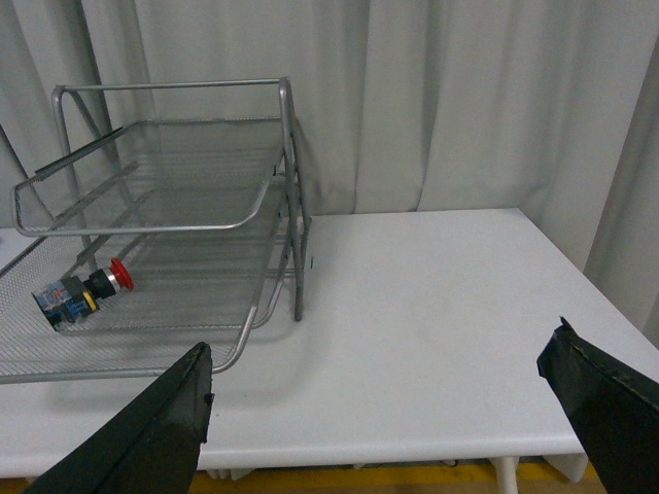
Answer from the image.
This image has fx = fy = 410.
[request] Distance from camera to the spot at pixel (371, 89): does it exceed 30 centimeters? Answer in JSON.
[reply] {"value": true}
[request] Compared with the spot at pixel (600, 427), is the spot at pixel (567, 40) closer to the camera? Answer in JSON.
[reply] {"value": false}
[request] is the spot at pixel (379, 356) more distant from the lens than the spot at pixel (257, 20)
Answer in JSON.
[reply] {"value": false}
[request] what depth is the spot at pixel (184, 57) at
Use centimetres. Round it. Answer in JSON.
[reply] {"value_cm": 59}
[request] I want to know how far the spot at pixel (371, 89) is from the spot at pixel (184, 57). Use centimetres. Round it. Answer in JSON.
[reply] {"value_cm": 28}
[request] Can you tell how far the spot at pixel (55, 168) is from the camera, in centimetres? Round it. Answer in JSON.
[reply] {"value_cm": 45}
